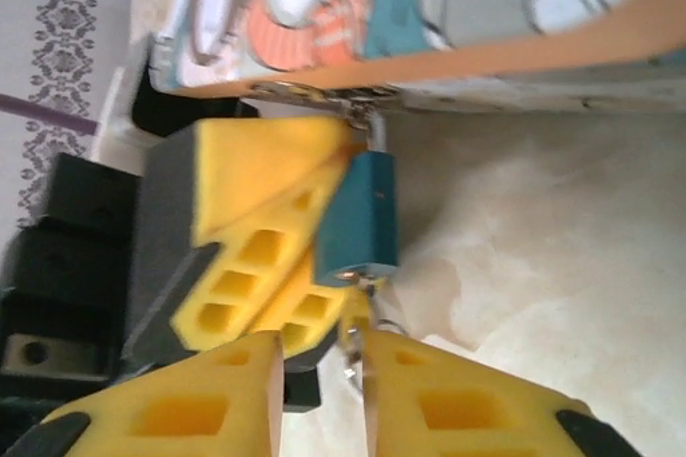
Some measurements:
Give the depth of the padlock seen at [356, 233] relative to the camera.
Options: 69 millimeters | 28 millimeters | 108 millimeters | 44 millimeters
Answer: 108 millimeters
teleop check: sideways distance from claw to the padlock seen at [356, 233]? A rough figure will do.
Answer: 7 millimeters right
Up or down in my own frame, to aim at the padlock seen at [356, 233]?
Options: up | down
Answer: up
